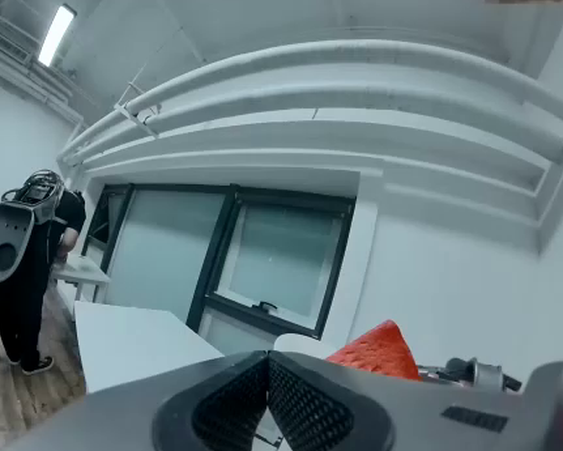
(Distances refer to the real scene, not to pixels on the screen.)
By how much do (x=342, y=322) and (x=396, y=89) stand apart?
0.98 meters

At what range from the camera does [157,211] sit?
1809mm

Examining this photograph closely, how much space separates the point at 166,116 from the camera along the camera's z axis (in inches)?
45.04

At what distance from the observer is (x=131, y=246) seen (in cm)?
179.3

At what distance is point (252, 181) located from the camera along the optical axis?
1351mm

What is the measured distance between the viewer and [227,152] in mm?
1300

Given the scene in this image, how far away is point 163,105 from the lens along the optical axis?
1.17 metres

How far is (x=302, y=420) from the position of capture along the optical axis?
6.3 cm

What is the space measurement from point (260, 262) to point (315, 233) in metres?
0.41

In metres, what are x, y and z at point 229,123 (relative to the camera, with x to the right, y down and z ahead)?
(-0.322, -0.662, 1.187)

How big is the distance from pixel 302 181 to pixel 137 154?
1764mm

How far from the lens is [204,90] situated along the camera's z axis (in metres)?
1.21

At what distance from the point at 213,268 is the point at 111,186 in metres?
2.38

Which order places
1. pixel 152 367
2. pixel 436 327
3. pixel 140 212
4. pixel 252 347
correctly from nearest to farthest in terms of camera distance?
pixel 152 367
pixel 436 327
pixel 252 347
pixel 140 212

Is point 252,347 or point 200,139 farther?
point 200,139

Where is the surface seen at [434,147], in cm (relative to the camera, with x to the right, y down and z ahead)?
(78.1, -41.8, 86.9)

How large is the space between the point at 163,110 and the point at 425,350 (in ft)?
6.58

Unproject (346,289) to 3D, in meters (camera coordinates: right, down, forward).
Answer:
(0.277, 0.262, 0.779)

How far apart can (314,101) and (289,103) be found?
0.405ft

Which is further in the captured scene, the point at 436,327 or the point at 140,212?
the point at 140,212

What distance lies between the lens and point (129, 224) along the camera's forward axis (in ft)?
6.30

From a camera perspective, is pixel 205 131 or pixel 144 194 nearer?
pixel 205 131

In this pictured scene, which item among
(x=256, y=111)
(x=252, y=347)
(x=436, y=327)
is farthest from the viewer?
(x=252, y=347)
